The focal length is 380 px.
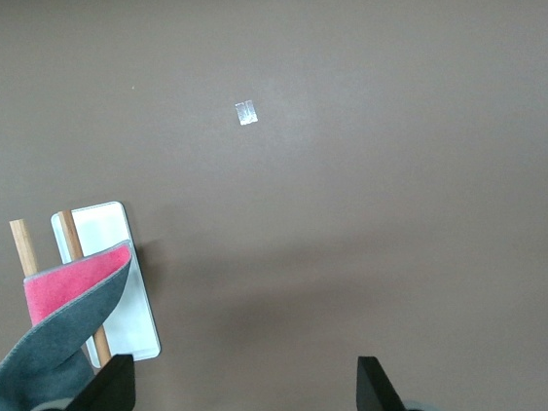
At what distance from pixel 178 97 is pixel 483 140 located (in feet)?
1.418

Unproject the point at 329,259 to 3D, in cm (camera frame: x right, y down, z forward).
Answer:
(8.1, 7.9, 54.9)

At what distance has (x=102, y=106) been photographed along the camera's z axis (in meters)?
0.534

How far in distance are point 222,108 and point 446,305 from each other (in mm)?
433

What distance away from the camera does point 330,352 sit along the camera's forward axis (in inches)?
22.03

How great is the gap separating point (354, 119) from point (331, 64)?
0.081m

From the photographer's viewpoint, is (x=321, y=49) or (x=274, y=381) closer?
(x=321, y=49)

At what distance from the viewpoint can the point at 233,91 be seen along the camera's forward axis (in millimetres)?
531

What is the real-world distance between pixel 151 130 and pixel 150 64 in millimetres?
89

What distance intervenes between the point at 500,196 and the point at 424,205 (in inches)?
4.30

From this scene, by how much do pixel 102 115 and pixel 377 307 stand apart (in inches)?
19.04

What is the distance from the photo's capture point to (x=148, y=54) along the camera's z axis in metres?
0.528

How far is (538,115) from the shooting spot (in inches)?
20.84

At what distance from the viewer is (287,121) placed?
0.533 meters

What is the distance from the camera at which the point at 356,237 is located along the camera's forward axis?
54.5 cm

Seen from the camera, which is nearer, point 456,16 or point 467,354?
point 456,16

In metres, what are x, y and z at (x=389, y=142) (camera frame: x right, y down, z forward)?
(0.163, -0.088, 0.534)

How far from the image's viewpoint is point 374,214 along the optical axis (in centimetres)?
54.3

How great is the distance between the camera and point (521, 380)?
56.0 cm

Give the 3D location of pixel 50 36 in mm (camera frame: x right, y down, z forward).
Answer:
(-311, -234, 527)
